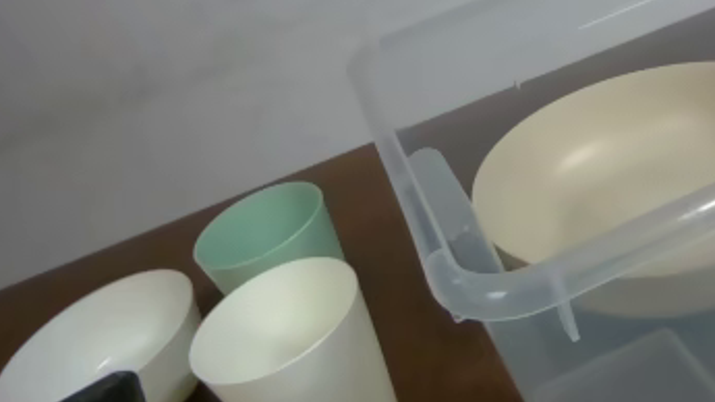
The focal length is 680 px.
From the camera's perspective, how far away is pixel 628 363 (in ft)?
0.694

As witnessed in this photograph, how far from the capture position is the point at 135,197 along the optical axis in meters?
0.650

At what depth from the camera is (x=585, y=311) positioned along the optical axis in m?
0.196

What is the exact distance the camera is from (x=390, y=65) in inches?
15.62

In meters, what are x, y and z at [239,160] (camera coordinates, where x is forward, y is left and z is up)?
(0.642, 0.104, 0.038)

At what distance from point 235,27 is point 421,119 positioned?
0.787 feet

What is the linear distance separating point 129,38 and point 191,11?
0.180 ft

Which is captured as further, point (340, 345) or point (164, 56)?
point (164, 56)

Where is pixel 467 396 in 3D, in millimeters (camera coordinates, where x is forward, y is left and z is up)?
(334, -55, -97)

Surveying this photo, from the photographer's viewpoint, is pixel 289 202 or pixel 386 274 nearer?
pixel 289 202

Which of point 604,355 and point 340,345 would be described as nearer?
point 604,355

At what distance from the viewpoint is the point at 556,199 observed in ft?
1.283

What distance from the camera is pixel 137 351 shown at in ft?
1.574

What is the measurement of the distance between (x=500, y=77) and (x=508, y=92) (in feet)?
0.039

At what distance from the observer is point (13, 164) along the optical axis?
0.627 meters

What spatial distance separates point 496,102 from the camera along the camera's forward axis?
41.8 centimetres

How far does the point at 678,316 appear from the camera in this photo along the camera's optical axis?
0.202 m

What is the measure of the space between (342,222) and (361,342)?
0.792 ft

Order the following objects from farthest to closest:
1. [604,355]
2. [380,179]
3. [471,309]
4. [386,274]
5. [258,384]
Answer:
1. [380,179]
2. [386,274]
3. [258,384]
4. [604,355]
5. [471,309]

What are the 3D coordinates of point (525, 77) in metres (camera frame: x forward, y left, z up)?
(0.413, -0.106, 0.078)

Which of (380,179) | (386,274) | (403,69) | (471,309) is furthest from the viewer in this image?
(380,179)

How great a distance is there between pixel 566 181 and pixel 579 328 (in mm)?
216

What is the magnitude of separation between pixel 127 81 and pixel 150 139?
0.177ft
